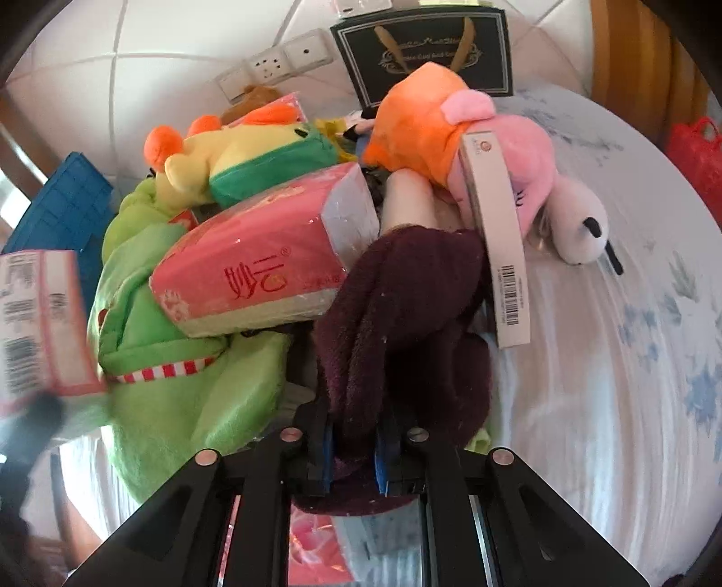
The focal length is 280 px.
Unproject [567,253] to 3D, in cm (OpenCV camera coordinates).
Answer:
(17.0, -4.3, 17.3)

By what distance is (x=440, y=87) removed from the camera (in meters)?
0.18

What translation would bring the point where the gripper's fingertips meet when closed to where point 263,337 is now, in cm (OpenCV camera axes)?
(-4.7, -2.1, 0.4)

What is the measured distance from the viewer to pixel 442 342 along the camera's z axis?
0.332 feet

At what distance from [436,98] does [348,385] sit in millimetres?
229

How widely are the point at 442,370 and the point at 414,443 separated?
0.03 m

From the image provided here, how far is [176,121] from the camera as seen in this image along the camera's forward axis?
1.553 feet

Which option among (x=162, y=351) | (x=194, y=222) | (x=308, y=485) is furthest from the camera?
(x=194, y=222)

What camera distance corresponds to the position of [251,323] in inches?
4.59

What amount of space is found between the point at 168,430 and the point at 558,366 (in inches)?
9.50

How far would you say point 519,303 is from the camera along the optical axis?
5.73 inches

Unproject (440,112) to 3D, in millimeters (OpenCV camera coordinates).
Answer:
(67, -155, 175)

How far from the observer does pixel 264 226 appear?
0.09 meters

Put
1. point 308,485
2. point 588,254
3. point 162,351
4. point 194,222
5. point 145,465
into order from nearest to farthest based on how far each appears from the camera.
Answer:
point 308,485
point 145,465
point 162,351
point 588,254
point 194,222

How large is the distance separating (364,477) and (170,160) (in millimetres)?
235

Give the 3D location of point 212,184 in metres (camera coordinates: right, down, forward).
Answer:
(-0.108, -0.091, 0.174)

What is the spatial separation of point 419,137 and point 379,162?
0.06m

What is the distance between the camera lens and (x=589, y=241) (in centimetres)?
15.1

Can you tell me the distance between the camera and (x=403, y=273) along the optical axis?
8.9 centimetres

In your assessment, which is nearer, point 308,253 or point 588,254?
point 308,253

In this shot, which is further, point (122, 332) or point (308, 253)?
point (122, 332)

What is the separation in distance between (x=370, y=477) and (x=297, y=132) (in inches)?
8.54

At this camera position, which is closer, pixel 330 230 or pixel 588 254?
pixel 330 230

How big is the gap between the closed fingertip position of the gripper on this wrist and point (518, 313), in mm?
103

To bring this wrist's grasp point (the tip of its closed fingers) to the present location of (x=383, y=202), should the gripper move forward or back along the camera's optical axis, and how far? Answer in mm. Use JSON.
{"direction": "forward", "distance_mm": 93}

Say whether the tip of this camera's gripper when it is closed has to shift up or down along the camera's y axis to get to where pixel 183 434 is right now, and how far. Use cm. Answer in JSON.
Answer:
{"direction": "down", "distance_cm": 2.2}

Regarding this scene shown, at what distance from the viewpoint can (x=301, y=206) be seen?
0.297 feet
